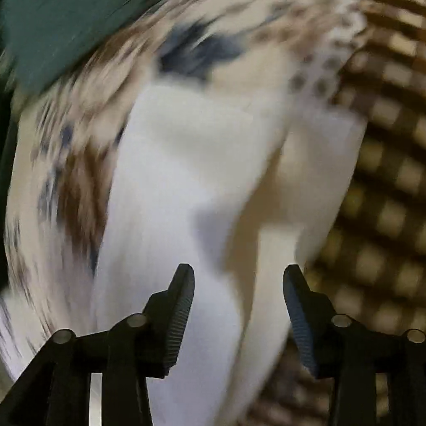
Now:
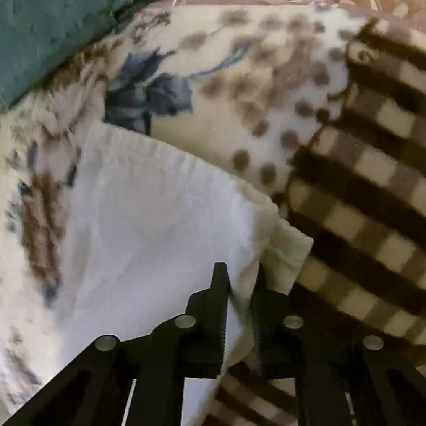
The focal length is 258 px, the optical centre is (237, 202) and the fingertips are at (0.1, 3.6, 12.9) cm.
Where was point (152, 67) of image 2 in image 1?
[198, 33]
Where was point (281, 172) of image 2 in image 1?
[330, 85]
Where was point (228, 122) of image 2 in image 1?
[278, 59]
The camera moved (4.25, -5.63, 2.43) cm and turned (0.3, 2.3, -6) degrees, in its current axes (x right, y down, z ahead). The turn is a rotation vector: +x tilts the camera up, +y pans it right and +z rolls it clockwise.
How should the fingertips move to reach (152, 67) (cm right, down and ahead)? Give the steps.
Same point in image 1: (198, 33)
Lens distortion: too large to triangulate
Depth ≈ 18.6 cm
Right of the camera ≈ -7.1 cm
Down from the camera ≈ -11.3 cm
From the fingertips = (right, down, depth) - fingertips = (-7.1, -11.3, 18.6) - (0.1, 3.6, 12.9) = (-7.2, -14.9, 5.7) cm
Between the fingers? no
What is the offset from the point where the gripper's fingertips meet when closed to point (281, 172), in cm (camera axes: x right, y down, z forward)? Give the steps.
Same point in image 1: (330, 85)
Lens distortion: too large to triangulate
Depth ≈ 13.5 cm
Right of the camera = (x - centre x) * depth / focal length = (281 - 237) * 13.5 / 258 = 2.3 cm
Down from the camera = (y - centre y) * depth / focal length = (172 - 202) * 13.5 / 258 = -1.6 cm
From the fingertips = (right, down, depth) - fingertips = (2.3, -1.6, 13.5) - (0.1, 3.6, 12.9) = (2.2, -5.2, 0.6) cm
Between the fingers? no
